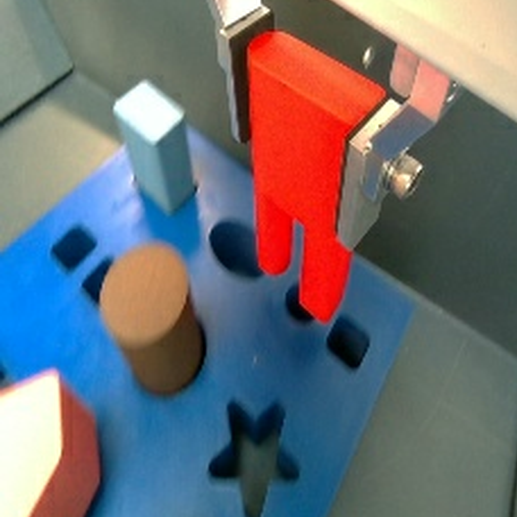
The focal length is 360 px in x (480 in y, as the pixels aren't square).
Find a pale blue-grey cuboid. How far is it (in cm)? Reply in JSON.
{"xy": [155, 141], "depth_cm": 21.0}
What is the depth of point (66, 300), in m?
0.21
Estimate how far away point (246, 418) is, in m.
0.20
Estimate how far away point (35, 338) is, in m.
0.20
